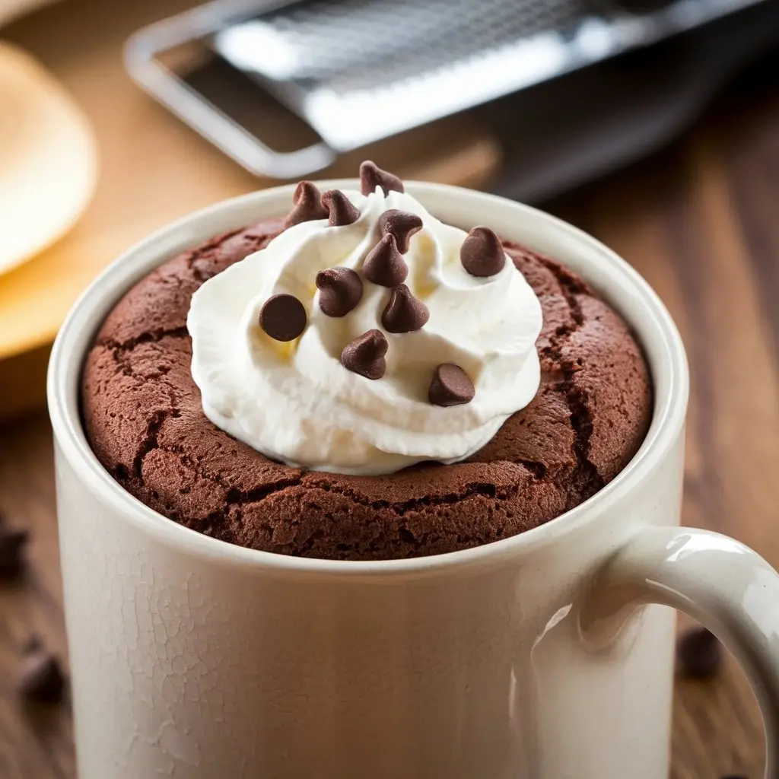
The chocolate chip at (40, 675) length? 0.4 in
The chocolate mug cake at (362, 385) length? 2.8 in
For the chocolate mug cake at (362, 385) and the chocolate chip at (40, 675), whose distance to the camera is larger? the chocolate chip
Am I right that the whipped cream swirl at (315, 373) is wider than 0.7 in? yes
Measure how far the chocolate mug cake at (362, 385) and the whipped cream swirl at (315, 373) are from each other. 0.3 in
